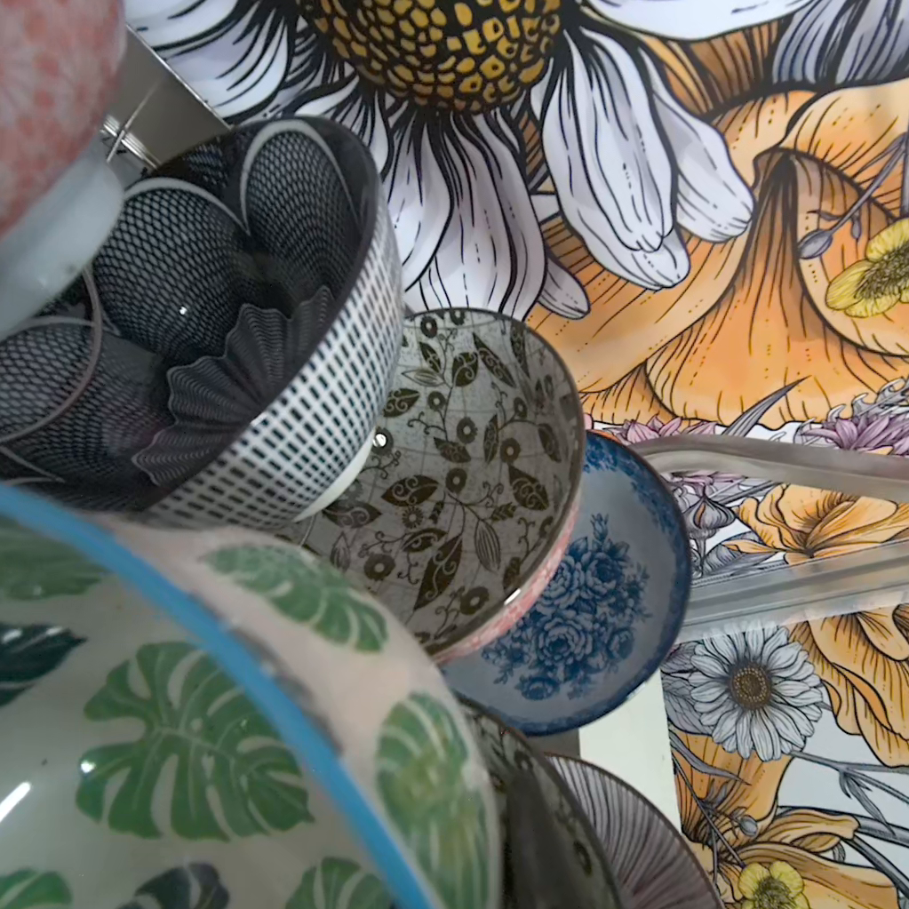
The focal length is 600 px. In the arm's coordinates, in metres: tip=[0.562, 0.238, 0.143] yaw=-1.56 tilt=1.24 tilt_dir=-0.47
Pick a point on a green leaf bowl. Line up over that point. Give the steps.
Green leaf bowl: at (164, 736)
Where the gripper would land: (274, 819)
Offset right in the image: about -0.019 m
Offset up in the image: about 0.014 m
Image right, in the arm's axes = (cos(yaw), sin(yaw)) = (cos(-1.56), sin(-1.56)) = (0.011, -1.000)
Image up, in the arm's axes = (-sin(yaw), cos(yaw)) = (1.000, 0.011)
Move = offset right * image right + offset up * image up = -0.019 * (0.011, -1.000) + 0.014 * (1.000, 0.011) = (0.014, 0.019) m
Goal = tip + move = (0.562, 0.238) + (0.014, 0.019) = (0.576, 0.257) m
Length of the move = sqrt(0.014^2 + 0.019^2) = 0.024 m
Already lined up (within 0.02 m)? 0.024 >= 0.02, so no
